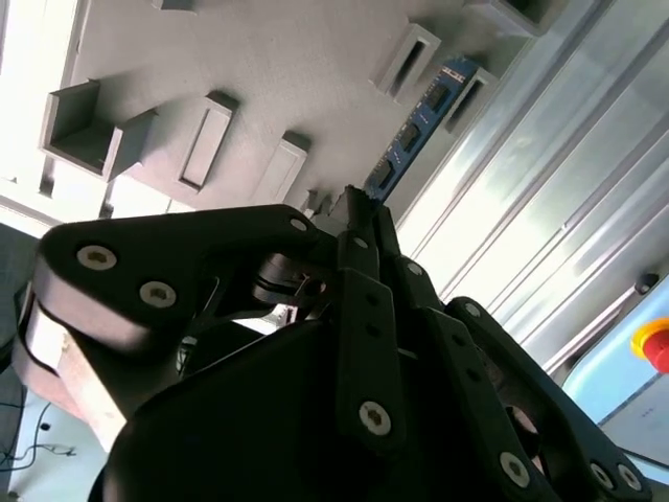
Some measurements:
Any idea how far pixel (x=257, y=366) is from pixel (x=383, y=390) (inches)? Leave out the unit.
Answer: 0.9
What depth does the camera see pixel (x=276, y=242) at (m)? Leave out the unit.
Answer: 0.107
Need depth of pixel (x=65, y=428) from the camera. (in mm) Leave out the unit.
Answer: 1508
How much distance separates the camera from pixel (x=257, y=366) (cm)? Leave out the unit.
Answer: 7.4
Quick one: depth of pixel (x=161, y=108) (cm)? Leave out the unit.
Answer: 23.8
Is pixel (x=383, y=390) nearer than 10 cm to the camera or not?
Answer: yes
